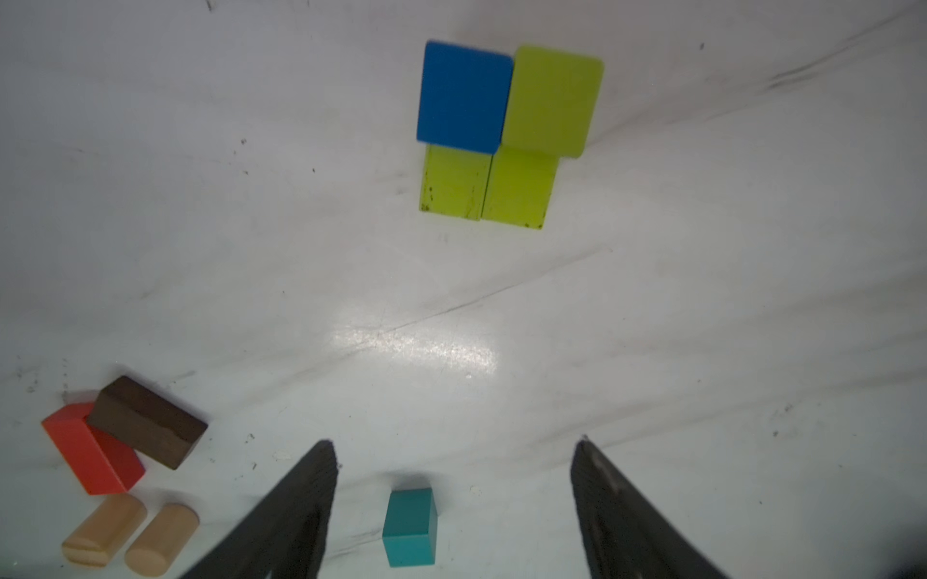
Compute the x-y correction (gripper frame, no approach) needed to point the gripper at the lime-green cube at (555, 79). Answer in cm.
right: 3.6 cm; up: 9.4 cm
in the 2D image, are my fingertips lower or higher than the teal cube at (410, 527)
higher
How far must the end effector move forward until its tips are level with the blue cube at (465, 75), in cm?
approx. 6.3 cm
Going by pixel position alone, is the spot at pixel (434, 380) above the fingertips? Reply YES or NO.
YES
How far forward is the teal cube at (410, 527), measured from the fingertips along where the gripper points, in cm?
approx. 5.7 cm
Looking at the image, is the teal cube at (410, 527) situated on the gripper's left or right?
left
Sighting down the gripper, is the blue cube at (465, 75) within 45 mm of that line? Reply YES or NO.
NO
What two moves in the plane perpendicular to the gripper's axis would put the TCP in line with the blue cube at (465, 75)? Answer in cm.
right: 0.6 cm; up: 9.5 cm
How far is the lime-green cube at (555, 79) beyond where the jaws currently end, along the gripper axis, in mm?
approx. 62 mm
